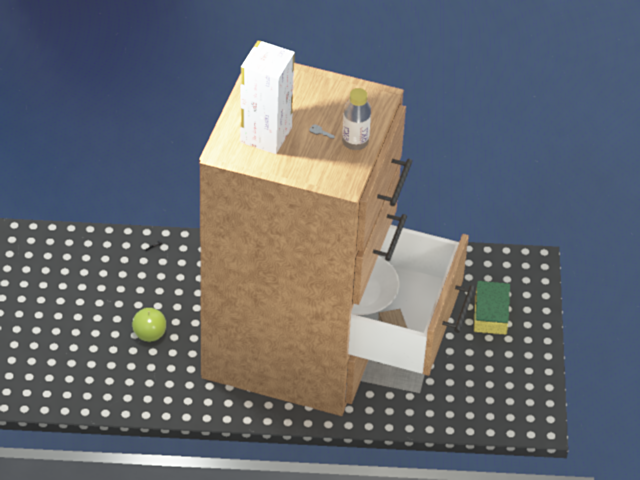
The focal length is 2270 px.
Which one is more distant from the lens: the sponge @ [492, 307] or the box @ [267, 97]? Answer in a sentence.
I'd go with the sponge.

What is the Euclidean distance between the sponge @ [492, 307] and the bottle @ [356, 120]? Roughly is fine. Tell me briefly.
71 cm or so.

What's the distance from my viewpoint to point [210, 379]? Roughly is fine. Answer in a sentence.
Its depth is about 432 cm.

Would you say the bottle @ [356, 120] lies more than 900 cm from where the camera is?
nope

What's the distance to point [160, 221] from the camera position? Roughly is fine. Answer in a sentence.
It's about 552 cm away.

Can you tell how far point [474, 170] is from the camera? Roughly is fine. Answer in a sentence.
It's about 567 cm away.

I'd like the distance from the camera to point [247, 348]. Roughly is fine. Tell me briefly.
Approximately 421 cm.

